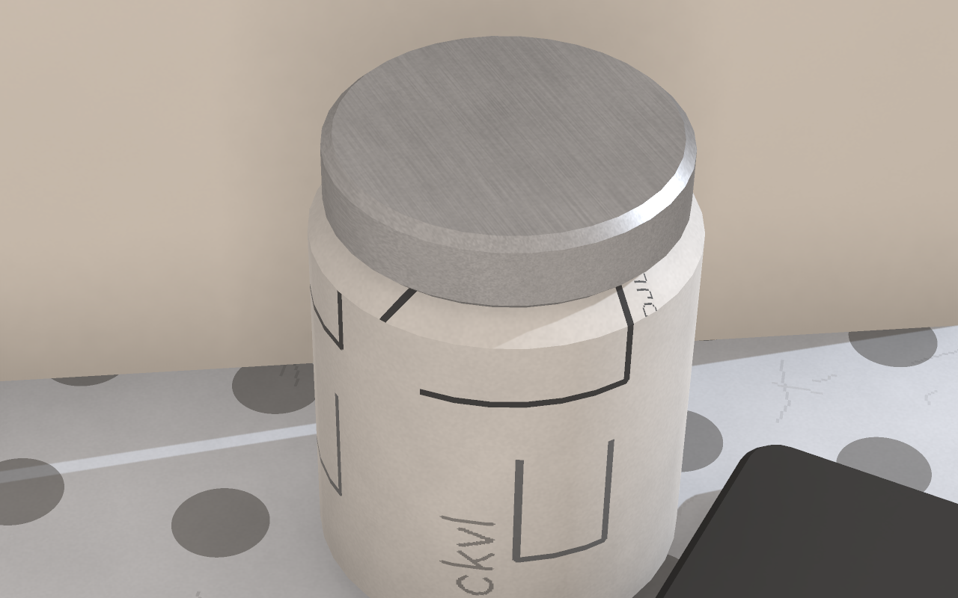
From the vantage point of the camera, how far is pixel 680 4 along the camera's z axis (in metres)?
0.424

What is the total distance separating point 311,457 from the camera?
448 mm

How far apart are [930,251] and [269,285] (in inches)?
5.70

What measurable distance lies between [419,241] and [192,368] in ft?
0.432

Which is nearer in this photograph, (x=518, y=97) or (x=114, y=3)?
(x=518, y=97)

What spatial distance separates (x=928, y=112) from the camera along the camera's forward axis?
1.466 ft

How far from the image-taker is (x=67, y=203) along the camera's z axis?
0.438m

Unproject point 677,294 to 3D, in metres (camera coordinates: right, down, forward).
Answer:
(0.034, -0.001, 0.369)

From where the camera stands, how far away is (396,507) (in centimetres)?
38.8

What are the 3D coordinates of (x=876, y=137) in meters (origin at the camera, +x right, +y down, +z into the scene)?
(0.084, -0.034, 0.449)

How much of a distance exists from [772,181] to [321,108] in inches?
3.85

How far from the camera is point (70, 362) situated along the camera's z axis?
46.4 centimetres

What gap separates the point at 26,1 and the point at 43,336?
0.083 meters

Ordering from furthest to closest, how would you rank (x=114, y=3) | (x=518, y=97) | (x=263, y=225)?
1. (x=263, y=225)
2. (x=114, y=3)
3. (x=518, y=97)

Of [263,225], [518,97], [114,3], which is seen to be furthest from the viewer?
[263,225]

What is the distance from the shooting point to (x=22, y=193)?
435 millimetres

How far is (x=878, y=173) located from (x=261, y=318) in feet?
0.445

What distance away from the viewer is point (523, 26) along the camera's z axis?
42.3 centimetres

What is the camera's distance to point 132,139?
0.430m

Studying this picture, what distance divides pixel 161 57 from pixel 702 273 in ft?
0.421

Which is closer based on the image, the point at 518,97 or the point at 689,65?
the point at 518,97

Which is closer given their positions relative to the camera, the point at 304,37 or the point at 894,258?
the point at 304,37

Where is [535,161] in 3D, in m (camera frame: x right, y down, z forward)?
(0.010, -0.023, 0.365)
